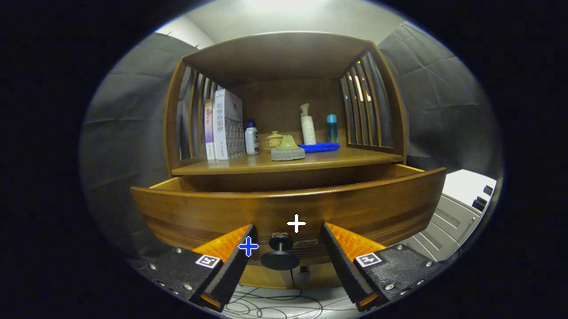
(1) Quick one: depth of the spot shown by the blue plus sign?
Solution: 110 millimetres
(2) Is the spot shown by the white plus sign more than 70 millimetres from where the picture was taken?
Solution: yep
